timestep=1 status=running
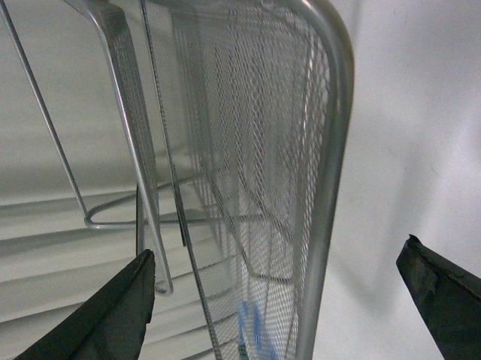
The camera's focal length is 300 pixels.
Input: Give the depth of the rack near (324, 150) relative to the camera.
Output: About 0.086 m
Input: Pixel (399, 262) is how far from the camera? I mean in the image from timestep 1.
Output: About 0.103 m
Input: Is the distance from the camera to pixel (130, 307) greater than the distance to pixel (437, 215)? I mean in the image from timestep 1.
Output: Nope
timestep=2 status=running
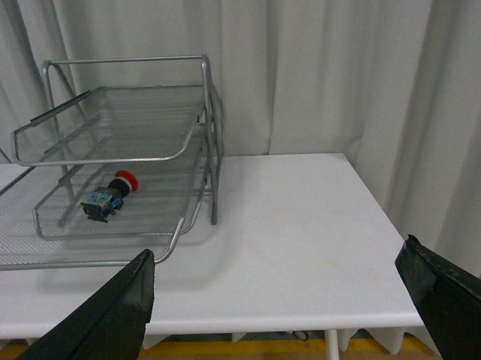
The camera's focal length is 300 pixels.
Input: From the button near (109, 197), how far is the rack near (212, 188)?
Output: About 0.181 m
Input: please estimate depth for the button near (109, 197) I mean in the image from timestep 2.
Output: About 0.512 m
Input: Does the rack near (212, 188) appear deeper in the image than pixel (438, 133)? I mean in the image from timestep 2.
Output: Nope
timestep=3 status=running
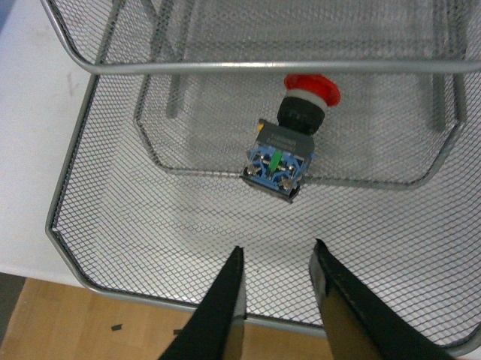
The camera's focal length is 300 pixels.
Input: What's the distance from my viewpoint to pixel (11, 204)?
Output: About 0.360 m
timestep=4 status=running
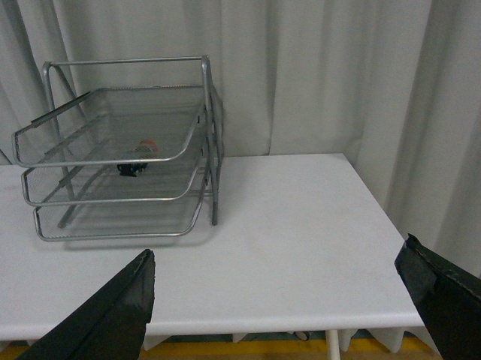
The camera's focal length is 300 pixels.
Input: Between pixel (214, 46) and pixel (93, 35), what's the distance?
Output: About 0.241 m
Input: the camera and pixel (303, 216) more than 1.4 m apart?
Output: Nope
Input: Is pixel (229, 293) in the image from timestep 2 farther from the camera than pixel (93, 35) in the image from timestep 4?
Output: Nope
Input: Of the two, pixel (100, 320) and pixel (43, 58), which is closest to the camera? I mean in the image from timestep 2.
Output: Pixel (100, 320)
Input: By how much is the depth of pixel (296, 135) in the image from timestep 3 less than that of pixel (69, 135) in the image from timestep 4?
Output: 0.387 m
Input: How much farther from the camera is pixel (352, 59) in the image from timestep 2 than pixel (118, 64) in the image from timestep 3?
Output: 0.455 m
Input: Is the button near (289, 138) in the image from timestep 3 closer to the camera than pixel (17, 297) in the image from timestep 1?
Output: Yep
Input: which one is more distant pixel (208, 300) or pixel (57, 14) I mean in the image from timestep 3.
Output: Pixel (57, 14)
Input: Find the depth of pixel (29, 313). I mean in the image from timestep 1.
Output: About 0.594 m
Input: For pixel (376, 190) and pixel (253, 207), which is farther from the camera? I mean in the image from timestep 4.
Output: Pixel (376, 190)
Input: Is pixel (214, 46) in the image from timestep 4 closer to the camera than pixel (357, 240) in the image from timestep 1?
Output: Nope
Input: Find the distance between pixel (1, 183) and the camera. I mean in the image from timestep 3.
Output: About 0.373 m
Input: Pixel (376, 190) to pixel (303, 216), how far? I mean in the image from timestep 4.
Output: About 0.279 m
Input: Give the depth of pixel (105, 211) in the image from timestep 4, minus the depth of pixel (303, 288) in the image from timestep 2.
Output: 0.172 m
